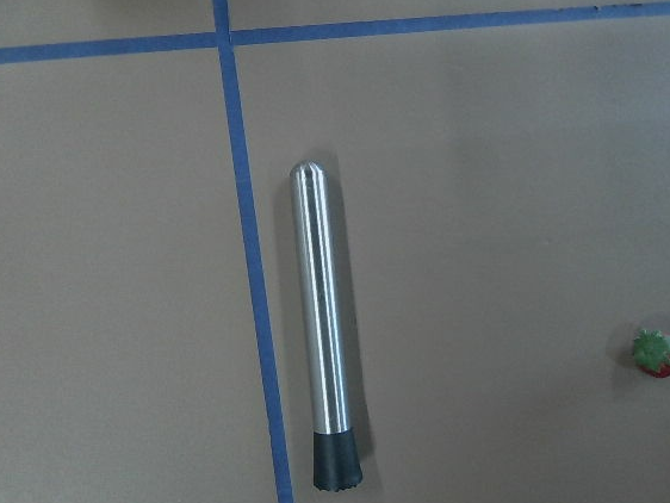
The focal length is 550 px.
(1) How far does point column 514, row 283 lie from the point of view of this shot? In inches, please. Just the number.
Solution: 15.3
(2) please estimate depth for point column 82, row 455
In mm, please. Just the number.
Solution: 352
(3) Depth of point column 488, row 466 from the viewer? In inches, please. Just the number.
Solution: 15.1
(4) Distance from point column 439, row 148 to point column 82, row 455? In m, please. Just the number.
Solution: 0.307
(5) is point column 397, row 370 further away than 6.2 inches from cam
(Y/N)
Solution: Y
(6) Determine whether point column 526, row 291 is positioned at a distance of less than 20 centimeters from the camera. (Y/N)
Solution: N
